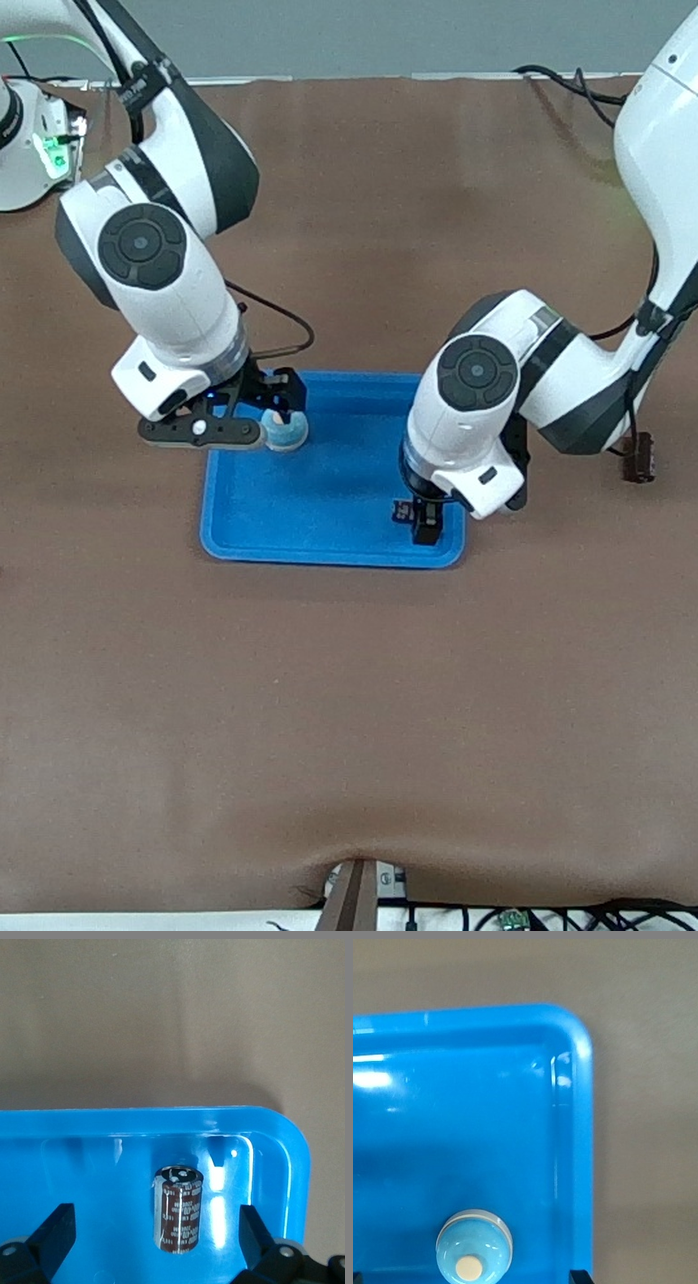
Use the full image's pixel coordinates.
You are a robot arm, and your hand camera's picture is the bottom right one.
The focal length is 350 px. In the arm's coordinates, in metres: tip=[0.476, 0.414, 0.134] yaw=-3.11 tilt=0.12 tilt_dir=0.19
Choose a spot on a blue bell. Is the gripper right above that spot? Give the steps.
Blue bell: at (474, 1249)
Spot straight below the gripper: (493, 1199)
Offset right in the picture ~ -0.011 m
Offset up in the picture ~ -0.030 m
Picture right, in the arm's axes = (cos(yaw), sin(yaw)) = (cos(-3.11), sin(-3.11)) = (-1.000, -0.032)
Picture up, in the arm's axes = (-sin(yaw), cos(yaw)) = (0.032, -1.000)
Move = offset right * picture right + offset up * picture up = -0.011 * (-1.000, -0.032) + (-0.030) * (0.032, -1.000) = (0.010, 0.030) m
Goal = tip + move = (0.476, 0.414) + (0.010, 0.030) = (0.486, 0.444) m
Length of the move = sqrt(0.010**2 + 0.030**2) = 0.032 m
Lined up (within 0.02 m)? 0.032 >= 0.02, so no
